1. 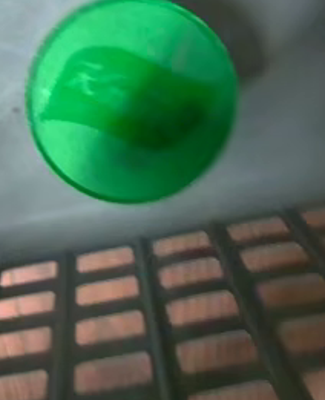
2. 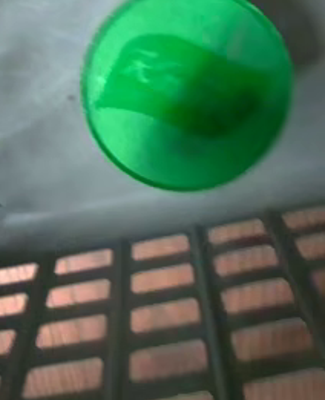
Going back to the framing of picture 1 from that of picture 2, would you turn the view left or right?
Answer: Right.
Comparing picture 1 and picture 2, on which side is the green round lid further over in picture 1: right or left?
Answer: Left.
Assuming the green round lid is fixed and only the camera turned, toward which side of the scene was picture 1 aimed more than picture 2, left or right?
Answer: Right.
